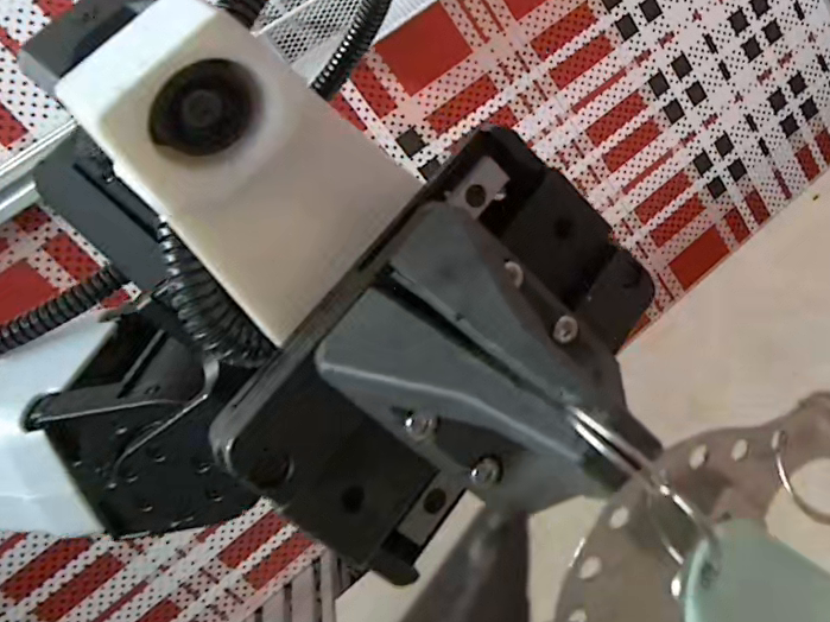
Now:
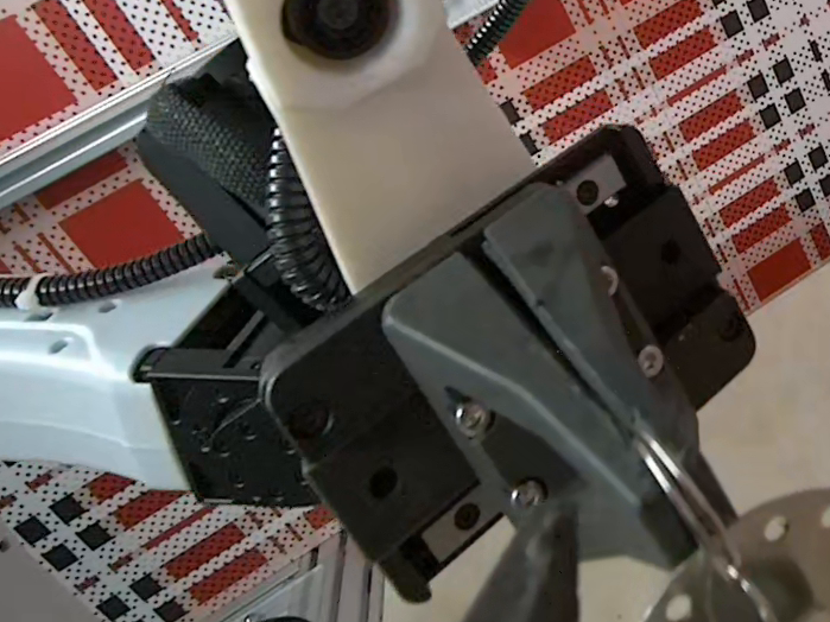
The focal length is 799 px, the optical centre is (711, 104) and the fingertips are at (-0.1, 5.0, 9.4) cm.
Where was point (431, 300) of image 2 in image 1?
[358, 338]
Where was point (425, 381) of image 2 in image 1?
[370, 407]
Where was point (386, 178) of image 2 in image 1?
[282, 237]
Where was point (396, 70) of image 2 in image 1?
[270, 149]
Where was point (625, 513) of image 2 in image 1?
[568, 467]
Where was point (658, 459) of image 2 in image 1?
[589, 428]
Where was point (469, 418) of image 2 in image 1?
[417, 425]
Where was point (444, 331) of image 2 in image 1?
[377, 362]
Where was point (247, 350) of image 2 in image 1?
[142, 376]
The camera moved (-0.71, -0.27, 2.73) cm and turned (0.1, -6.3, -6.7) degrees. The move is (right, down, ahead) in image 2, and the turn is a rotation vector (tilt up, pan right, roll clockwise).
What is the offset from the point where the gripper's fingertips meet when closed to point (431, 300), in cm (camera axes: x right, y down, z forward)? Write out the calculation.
Match in image 1: (358, 338)
Lens distortion: small
Corrected for the turn = (358, 338) rotated by (-0.1, 6.3, 6.7) degrees = (435, 294)
Parallax in y = 294 - 300 = -6 px, too small to triangulate
Depth by eye: about 16.3 cm
Right of the camera: about -5.7 cm
Down from the camera: about 3.8 cm
From the fingertips = (right, down, depth) - fingertips = (-5.7, 3.8, 16.3) - (-0.1, 5.0, 9.4) = (-5.6, -1.2, 6.9) cm
Is that point where the fingertips would close? no
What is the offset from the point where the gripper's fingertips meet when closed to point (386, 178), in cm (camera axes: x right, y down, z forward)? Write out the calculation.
Match in image 1: (282, 237)
Lens distortion: small, but non-square pixels can throw off triangulation
Depth by eye: about 18.0 cm
Right of the camera = (x - centre x) * depth / focal length = (386 - 711) * 18.0 / 799 = -7.3 cm
Down from the camera = (y - centre y) * depth / focal length = (178 - 104) * 18.0 / 799 = 1.7 cm
From the fingertips = (right, down, depth) - fingertips = (-7.3, 1.7, 18.0) - (-0.1, 5.0, 9.4) = (-7.2, -3.3, 8.6) cm
Is that point where the fingertips would close? no
